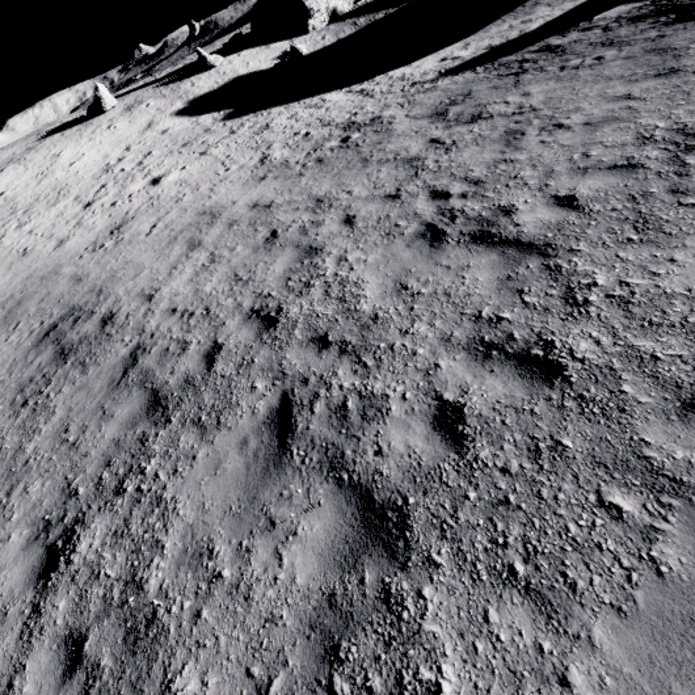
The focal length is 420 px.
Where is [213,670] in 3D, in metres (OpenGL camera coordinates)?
(-1.06, -2.54, -3.35)

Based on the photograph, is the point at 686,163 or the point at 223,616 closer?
the point at 223,616

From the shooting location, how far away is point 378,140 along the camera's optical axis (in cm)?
1285

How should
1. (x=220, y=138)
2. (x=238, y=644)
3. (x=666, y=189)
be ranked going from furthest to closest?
(x=220, y=138)
(x=666, y=189)
(x=238, y=644)

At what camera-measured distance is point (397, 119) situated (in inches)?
554

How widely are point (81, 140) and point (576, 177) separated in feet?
100

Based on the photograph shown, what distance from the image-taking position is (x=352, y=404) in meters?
4.82

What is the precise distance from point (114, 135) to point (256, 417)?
28.8 metres

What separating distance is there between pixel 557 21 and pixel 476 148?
1414cm

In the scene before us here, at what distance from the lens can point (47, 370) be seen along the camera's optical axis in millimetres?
8377

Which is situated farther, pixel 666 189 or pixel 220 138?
pixel 220 138

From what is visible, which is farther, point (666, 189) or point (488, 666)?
point (666, 189)

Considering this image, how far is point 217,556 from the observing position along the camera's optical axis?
406cm

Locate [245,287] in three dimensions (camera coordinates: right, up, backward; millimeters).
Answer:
(-1995, 1173, -8065)

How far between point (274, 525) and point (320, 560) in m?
0.64

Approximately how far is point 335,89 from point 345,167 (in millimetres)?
15741

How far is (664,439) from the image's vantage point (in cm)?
330

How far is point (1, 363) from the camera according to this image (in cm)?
940

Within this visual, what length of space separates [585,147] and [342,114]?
1363cm

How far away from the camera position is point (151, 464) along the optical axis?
534 cm

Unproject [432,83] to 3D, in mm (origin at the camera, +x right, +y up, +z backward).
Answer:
(3488, 11011, -17235)

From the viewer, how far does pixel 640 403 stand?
3563 mm

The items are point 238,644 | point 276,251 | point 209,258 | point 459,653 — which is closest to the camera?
point 459,653
